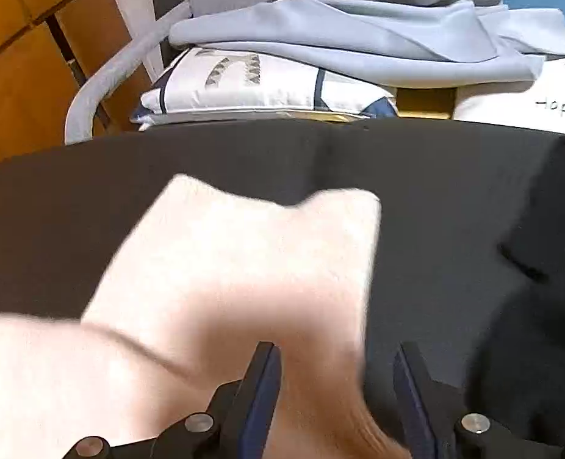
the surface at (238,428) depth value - 8 centimetres.
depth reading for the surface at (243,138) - 34 centimetres.
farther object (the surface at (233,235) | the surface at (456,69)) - The surface at (456,69).
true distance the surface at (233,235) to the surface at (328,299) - 8 centimetres.
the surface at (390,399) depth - 17 centimetres.
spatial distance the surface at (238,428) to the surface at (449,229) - 19 centimetres.
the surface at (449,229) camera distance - 22 centimetres.
